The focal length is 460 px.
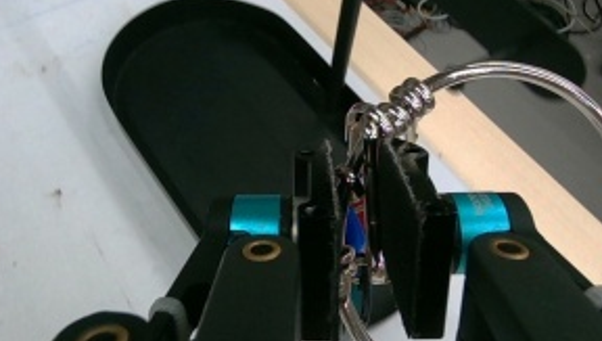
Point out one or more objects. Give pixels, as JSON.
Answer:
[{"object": "silver key ring", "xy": [536, 74]}]

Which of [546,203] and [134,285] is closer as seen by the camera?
[134,285]

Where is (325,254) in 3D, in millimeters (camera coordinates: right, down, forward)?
(4, 15, 84)

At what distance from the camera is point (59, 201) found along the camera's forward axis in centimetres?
30.8

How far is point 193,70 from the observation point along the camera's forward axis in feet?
1.217

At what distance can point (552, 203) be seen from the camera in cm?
36.9

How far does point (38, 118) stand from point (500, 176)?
1.197 ft

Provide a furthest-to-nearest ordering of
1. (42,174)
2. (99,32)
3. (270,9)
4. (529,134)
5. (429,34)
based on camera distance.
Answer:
1. (429,34)
2. (529,134)
3. (270,9)
4. (99,32)
5. (42,174)

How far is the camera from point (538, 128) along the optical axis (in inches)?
50.61

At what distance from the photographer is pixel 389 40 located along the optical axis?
435 millimetres

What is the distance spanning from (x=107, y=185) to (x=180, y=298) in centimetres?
27.2

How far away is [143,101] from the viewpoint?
352mm

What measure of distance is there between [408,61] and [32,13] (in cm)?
33.4

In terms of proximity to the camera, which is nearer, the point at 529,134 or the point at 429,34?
the point at 529,134

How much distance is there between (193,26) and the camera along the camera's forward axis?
0.388 metres

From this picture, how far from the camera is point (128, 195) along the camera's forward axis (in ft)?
1.035

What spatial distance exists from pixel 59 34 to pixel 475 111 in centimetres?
36.5

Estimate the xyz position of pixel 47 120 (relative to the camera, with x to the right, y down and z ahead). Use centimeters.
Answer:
(-18.8, -3.7, 33.7)
